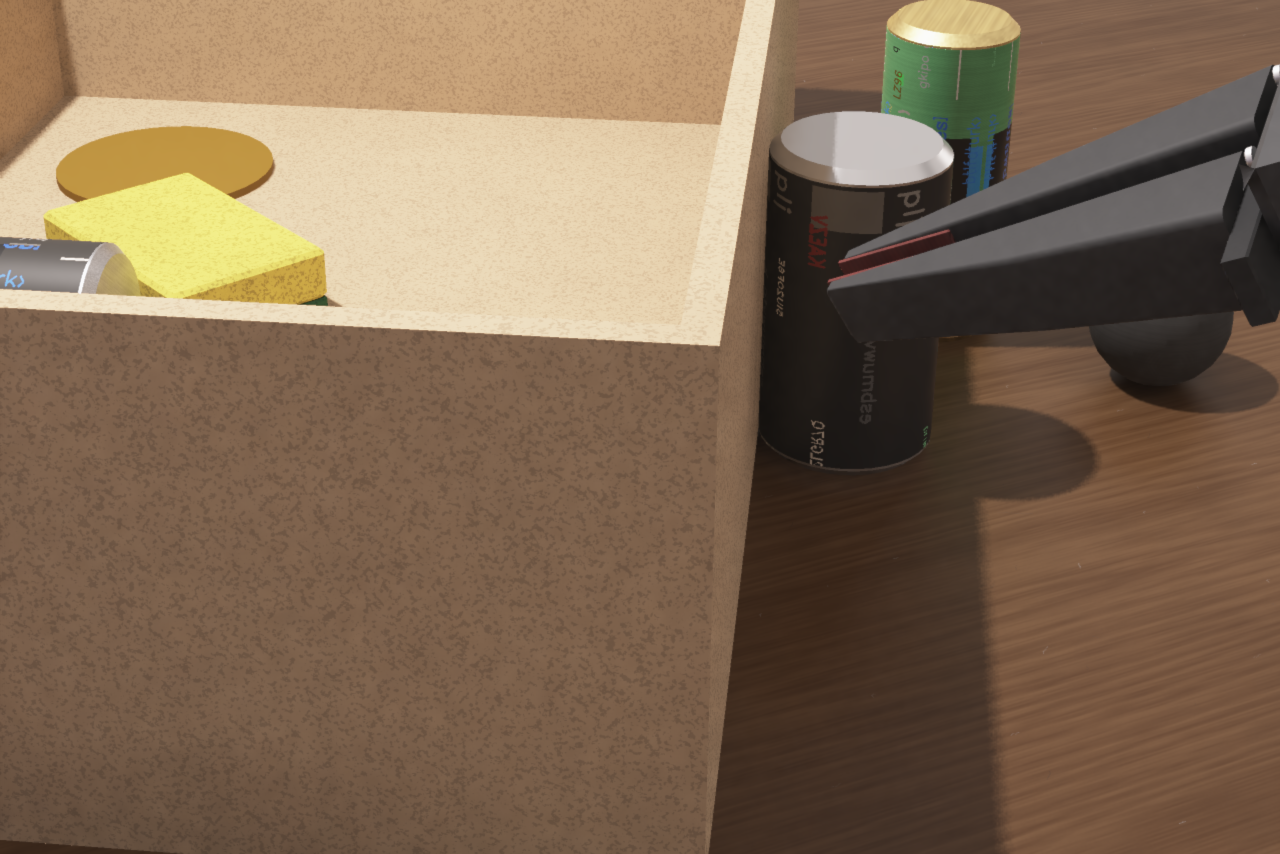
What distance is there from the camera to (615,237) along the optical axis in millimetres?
977

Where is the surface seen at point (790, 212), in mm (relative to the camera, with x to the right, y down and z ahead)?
(53, -76, 752)

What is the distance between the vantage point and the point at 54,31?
3.667 feet

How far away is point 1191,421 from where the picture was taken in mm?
832

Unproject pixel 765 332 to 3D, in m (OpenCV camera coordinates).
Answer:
(0.047, -0.035, 0.789)

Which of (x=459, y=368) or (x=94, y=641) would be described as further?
(x=94, y=641)

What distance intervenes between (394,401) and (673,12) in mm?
597

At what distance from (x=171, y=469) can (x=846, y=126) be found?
325mm

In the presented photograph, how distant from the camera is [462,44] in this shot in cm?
109.9

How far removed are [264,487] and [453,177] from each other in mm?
518

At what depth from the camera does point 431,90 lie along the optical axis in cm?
111.3

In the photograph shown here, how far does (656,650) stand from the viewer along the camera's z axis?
1.811 feet

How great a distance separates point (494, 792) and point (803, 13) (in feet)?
2.606

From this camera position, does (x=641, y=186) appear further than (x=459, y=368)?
Yes

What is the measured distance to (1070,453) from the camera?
0.809 metres

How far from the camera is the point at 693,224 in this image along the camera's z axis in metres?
0.991

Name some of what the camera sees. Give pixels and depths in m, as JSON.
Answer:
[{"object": "coaster", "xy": [163, 158], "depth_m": 1.048}]

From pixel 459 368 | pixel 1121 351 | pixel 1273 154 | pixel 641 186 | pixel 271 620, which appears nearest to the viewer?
pixel 1273 154
